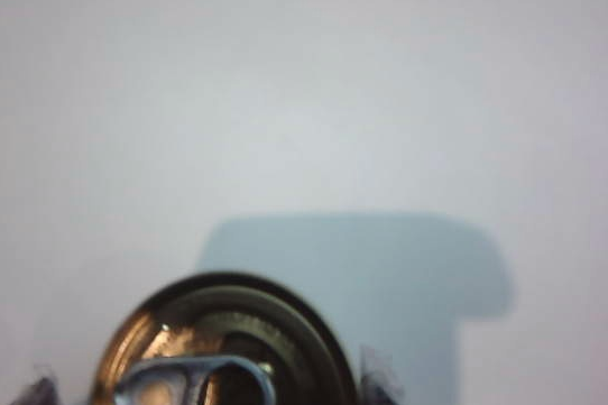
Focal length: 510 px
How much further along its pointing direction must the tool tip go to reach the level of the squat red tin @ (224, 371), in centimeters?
I'd say 0.6 centimeters.

